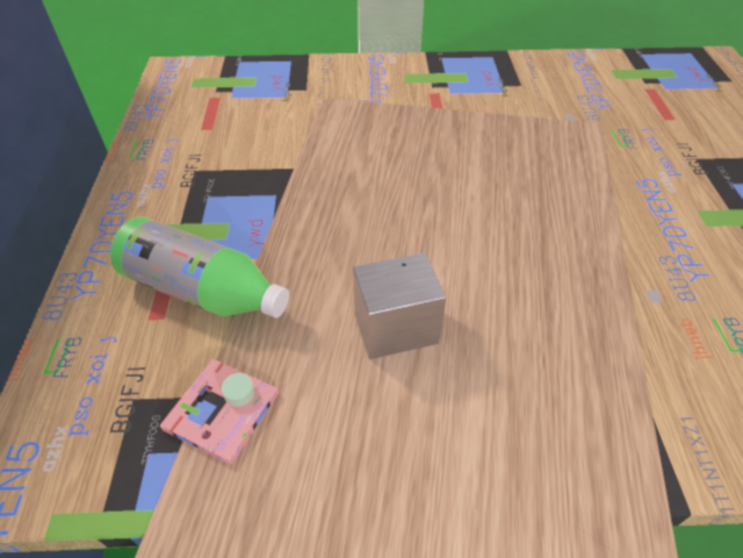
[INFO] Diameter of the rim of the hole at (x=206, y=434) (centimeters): 0.8
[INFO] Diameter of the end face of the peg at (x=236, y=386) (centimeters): 2.7
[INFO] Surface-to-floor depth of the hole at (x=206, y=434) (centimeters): 0.6
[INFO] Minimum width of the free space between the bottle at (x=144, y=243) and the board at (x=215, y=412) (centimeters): 4.4
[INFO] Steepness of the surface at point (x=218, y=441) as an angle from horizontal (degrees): 0
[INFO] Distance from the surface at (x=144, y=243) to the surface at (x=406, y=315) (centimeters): 26.9
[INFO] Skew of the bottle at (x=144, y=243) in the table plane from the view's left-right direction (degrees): 25
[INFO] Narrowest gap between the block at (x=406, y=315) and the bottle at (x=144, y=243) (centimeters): 6.4
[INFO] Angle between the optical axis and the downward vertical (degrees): 41
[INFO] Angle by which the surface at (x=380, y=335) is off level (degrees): 90
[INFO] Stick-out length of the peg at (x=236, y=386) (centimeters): 1.2
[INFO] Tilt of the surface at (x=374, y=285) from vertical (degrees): 90
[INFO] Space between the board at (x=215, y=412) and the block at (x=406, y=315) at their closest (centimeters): 9.1
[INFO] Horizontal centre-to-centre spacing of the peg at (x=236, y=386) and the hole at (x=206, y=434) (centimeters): 4.6
